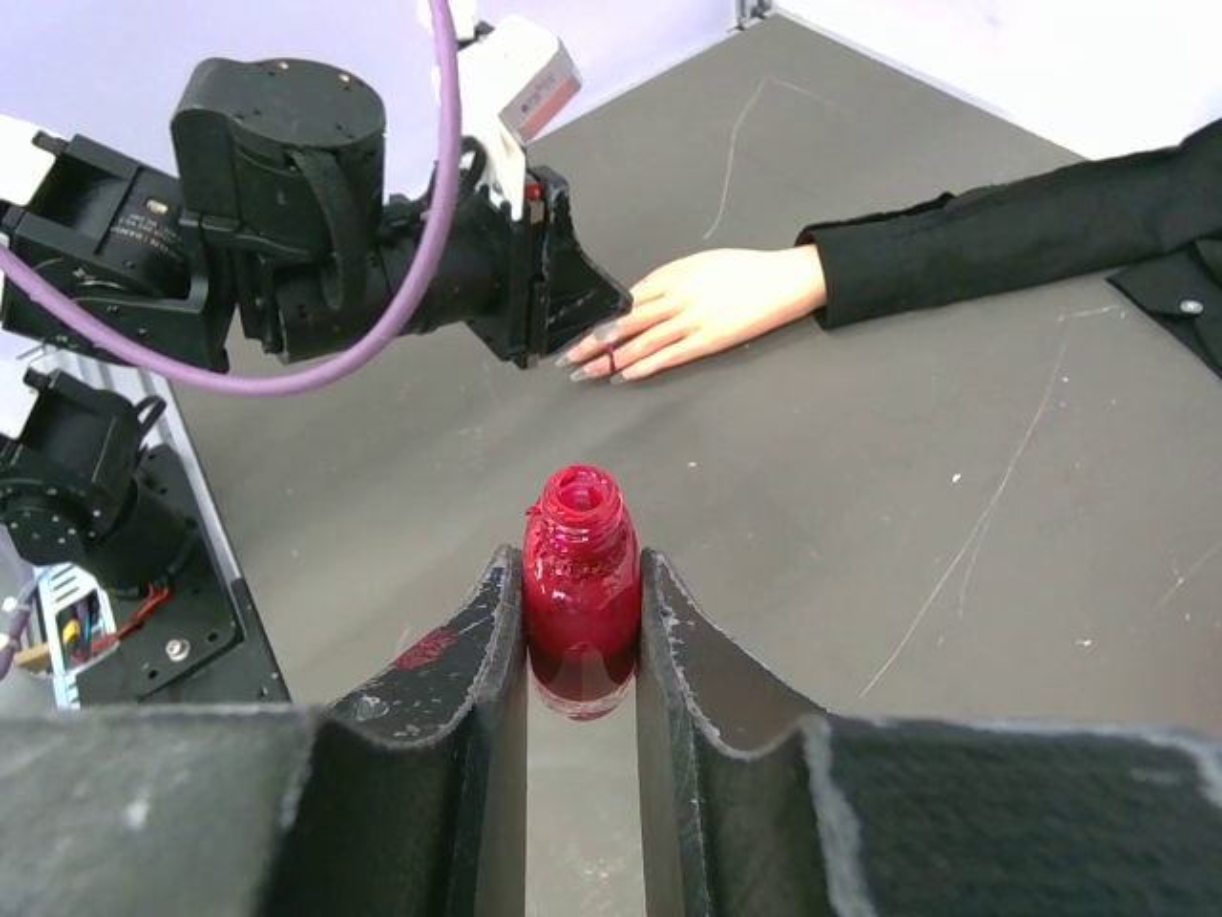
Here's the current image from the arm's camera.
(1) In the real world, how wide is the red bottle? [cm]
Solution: 1.8 cm
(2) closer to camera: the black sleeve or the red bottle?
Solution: the red bottle
